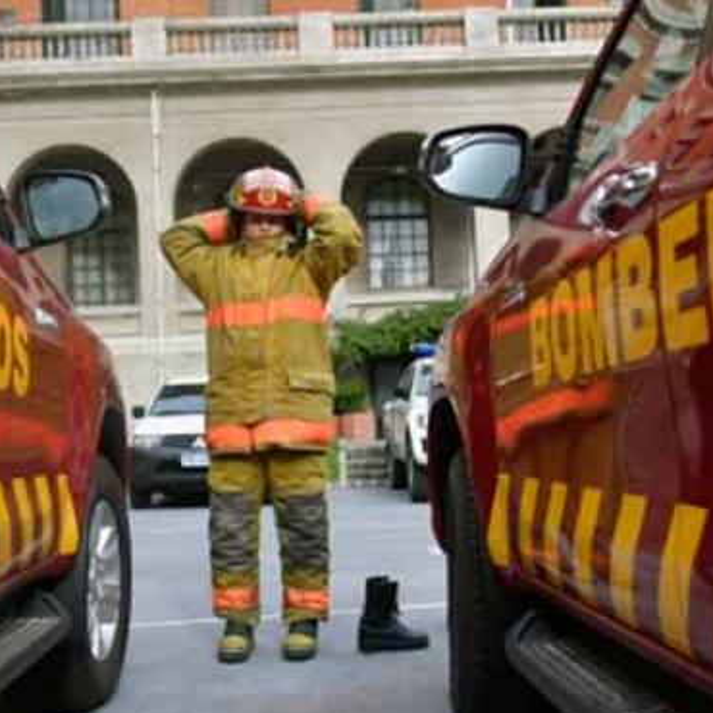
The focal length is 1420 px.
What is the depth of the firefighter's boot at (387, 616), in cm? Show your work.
Opposite edges: (387, 575), (387, 652)
Actual size: about 29.3 cm
Apparent size = 652 - 575 = 77 px
Distance from the camera = focal length * actual size / apparent size = 1420 * 29.3 / 77 = 540.3 cm
